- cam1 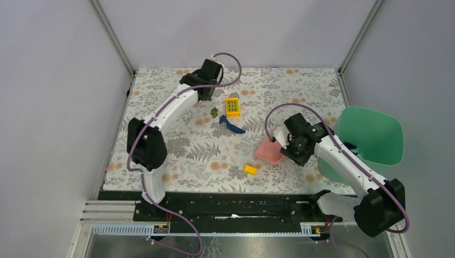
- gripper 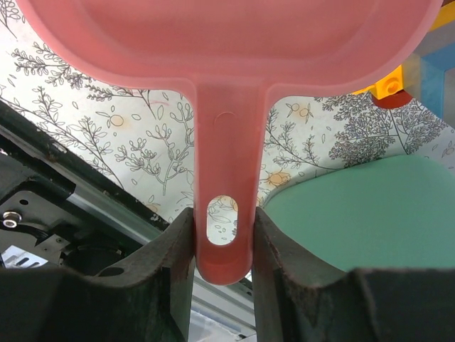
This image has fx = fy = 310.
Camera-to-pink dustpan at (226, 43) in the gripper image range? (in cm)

approx. 10.7 centimetres

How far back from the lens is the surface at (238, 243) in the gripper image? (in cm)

approx. 12.8 centimetres

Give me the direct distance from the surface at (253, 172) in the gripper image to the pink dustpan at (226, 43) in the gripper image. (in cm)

approx. 4.6 centimetres

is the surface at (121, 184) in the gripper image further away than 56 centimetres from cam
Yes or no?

no

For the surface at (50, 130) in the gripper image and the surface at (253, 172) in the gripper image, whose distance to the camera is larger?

the surface at (50, 130) in the gripper image

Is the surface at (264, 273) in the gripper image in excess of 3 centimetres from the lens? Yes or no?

yes

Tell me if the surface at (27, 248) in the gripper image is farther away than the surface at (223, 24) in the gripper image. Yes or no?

yes

